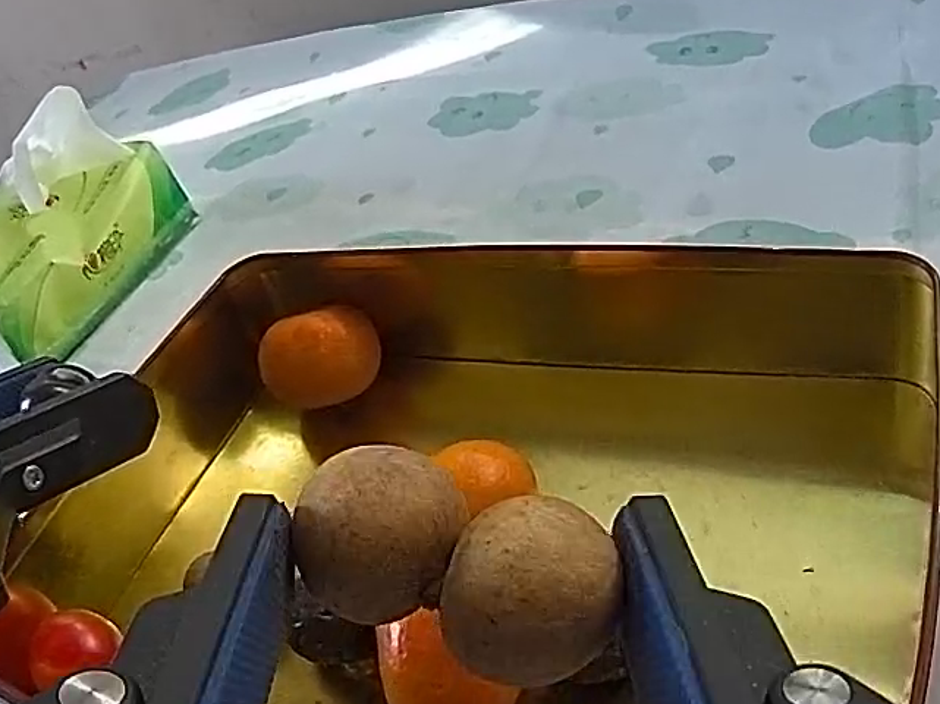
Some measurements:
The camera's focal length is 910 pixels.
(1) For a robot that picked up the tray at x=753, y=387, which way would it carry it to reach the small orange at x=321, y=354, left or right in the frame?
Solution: Left.
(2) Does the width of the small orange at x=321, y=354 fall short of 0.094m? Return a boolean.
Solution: True
